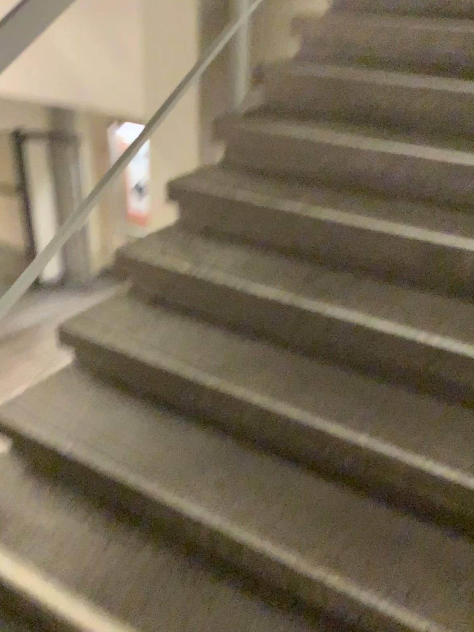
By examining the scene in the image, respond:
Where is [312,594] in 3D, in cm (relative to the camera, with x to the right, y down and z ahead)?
(17, 63, 143)

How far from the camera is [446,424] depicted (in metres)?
1.60

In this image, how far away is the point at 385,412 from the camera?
165 centimetres

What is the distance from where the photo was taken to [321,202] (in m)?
2.09

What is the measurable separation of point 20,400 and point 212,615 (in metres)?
0.87

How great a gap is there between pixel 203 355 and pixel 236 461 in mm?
339

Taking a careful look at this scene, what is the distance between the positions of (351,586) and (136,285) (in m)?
1.16

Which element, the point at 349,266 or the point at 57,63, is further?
the point at 57,63

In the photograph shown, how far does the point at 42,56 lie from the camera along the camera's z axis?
14.3 ft

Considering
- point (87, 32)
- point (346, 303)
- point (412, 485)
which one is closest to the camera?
point (412, 485)

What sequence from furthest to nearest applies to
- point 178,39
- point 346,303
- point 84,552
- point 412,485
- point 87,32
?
point 87,32
point 178,39
point 346,303
point 84,552
point 412,485

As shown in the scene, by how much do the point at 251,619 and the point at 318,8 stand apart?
279cm

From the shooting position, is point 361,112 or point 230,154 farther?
point 230,154

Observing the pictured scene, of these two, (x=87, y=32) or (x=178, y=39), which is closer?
(x=178, y=39)

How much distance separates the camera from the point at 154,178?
374cm

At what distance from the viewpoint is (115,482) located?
165 cm

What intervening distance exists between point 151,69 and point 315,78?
1406mm

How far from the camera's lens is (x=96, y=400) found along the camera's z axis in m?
1.89

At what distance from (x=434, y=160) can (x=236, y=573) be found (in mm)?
1408

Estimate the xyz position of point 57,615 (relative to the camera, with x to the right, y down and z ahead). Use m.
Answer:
(-0.42, 0.70, 1.48)

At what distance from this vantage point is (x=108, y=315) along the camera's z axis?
6.77 feet

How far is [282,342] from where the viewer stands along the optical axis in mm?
1846

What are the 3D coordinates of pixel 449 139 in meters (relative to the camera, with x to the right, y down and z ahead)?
(0.70, -0.58, 2.11)
